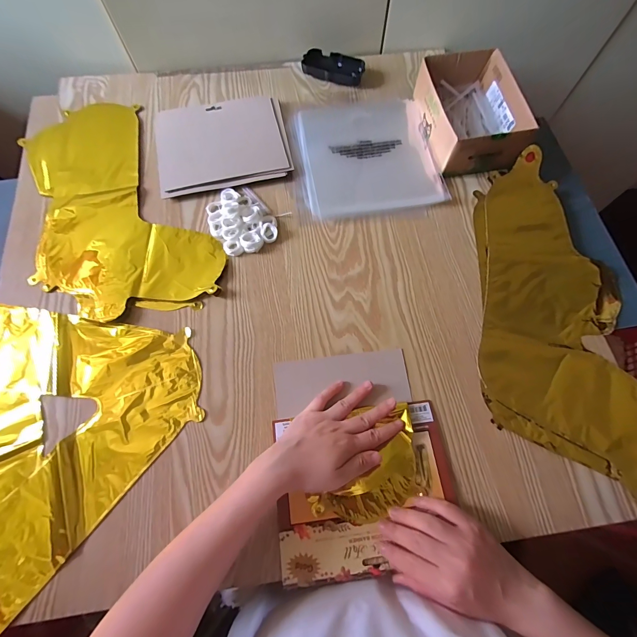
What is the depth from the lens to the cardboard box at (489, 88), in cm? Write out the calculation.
Edges: (476, 50), (476, 173)
Actual size across the line of sight ≈ 19.7 cm
Size in the image = 173 − 50 = 123 px
Focal length ≈ 330 px
Distance = focal length × actual size ÷ size in the image = 330 × 19.7 ÷ 123 = 52.9 cm
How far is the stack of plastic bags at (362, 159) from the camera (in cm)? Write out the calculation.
Edges: (302, 189), (438, 170)
Actual size across the line of sight ≈ 22.2 cm
Size in the image = √((438 − 302)² + (189 − 170)²) = 137 px
Distance = focal length × actual size ÷ size in the image = 330 × 22.2 ÷ 137 = 53.5 cm
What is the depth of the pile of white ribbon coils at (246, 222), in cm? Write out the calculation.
Edges: (220, 193), (262, 247)
Actual size across the line of sight ≈ 9.9 cm
Size in the image = √((262 − 220)² + (247 − 193)²) = 68 px
Distance = focal length × actual size ÷ size in the image = 330 × 9.9 ÷ 68 = 48.0 cm
